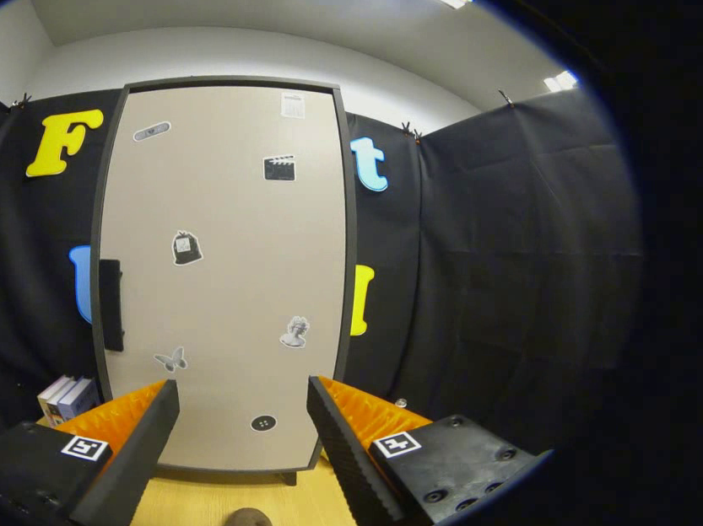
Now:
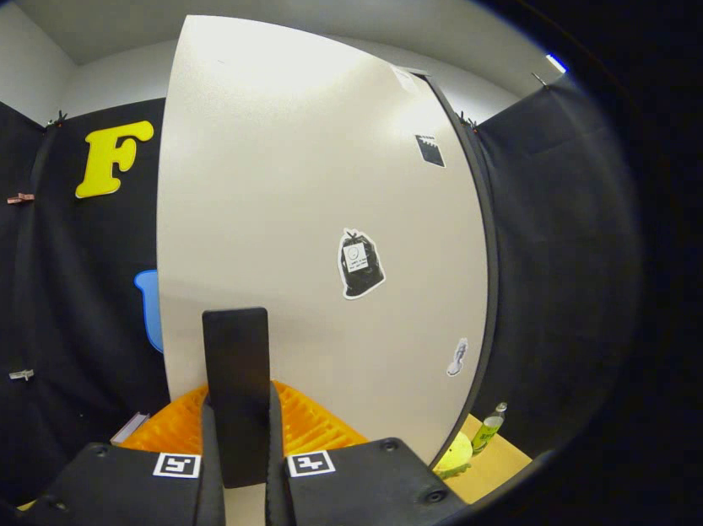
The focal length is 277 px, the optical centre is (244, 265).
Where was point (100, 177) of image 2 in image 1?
[49, 158]
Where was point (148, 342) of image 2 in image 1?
[77, 313]
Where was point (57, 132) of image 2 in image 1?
[19, 113]
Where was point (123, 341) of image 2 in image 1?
[54, 309]
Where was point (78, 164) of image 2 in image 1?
[32, 145]
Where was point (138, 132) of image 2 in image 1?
[89, 120]
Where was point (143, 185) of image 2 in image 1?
[85, 169]
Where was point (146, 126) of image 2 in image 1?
[97, 115]
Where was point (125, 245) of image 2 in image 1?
[63, 222]
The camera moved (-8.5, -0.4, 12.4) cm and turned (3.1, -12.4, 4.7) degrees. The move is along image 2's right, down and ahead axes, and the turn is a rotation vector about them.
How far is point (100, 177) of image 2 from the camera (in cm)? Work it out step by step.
Match in image 1: (49, 158)
Lens distortion: too large to triangulate
Depth ~ 81.9 cm
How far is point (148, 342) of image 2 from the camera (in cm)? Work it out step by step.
Match in image 1: (77, 313)
Lens distortion: too large to triangulate
Depth ~ 77.9 cm
